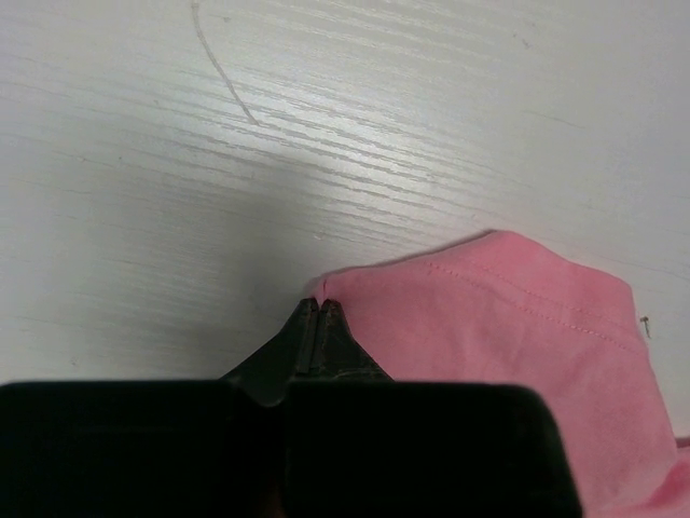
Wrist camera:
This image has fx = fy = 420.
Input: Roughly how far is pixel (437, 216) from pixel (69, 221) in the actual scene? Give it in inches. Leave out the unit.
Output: 4.8
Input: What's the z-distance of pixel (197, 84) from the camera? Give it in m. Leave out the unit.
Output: 0.132
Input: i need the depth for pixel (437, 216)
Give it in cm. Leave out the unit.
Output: 14.9
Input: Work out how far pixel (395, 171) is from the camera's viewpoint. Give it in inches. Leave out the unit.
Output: 5.7
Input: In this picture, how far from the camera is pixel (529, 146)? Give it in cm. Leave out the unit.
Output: 14.9
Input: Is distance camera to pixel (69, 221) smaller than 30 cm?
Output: yes
